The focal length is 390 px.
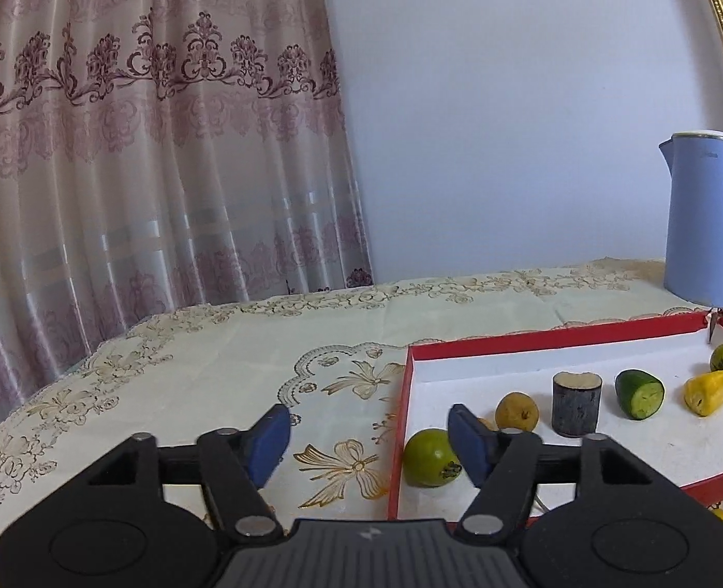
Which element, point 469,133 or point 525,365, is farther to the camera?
point 469,133

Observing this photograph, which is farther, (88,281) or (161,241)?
(161,241)

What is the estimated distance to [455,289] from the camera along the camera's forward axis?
21.64 inches

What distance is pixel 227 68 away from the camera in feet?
2.85

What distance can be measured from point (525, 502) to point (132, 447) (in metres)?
0.09

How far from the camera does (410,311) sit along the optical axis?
0.50 m

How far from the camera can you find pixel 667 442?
0.18 m

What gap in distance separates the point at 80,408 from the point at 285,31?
1224 mm

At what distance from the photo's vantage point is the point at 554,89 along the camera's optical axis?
906mm

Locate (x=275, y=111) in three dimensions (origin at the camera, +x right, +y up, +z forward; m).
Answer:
(-0.273, 0.577, 1.107)

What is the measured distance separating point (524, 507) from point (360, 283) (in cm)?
137.3

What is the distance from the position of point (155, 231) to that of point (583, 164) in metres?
1.14

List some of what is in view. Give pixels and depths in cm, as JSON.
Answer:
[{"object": "red tray", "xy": [555, 334], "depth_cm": 30.1}, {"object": "dark sugarcane stub", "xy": [576, 403], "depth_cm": 21.2}]

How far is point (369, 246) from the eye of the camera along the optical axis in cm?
139.9

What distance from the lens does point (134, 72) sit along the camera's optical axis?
66.4 centimetres

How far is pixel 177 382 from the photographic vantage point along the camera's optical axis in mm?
397

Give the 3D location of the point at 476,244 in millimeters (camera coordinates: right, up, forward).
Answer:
(366, 162, 1199)

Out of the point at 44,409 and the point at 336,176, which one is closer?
the point at 44,409
